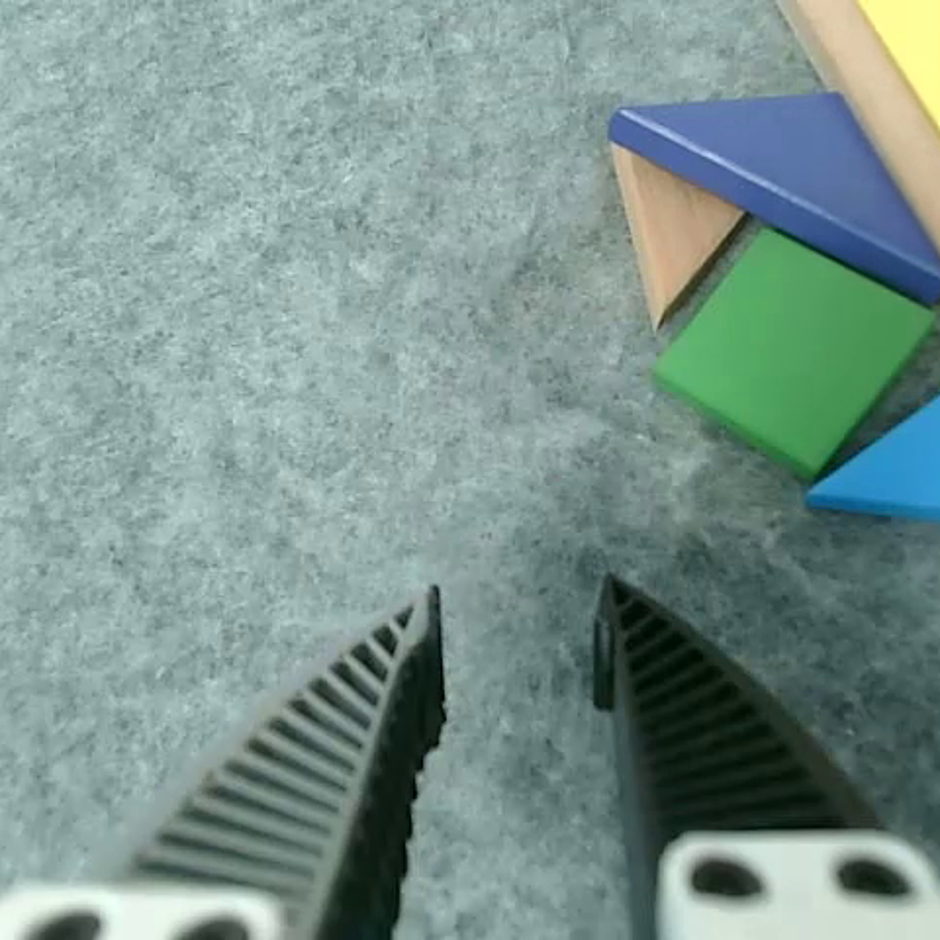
(1) 5 centimetres: is the green square wider than that?
Solution: no
(2) Can you tell how far the green square is from the camera? A rough figure will do. Don't use digits.
Solution: fifteen centimetres
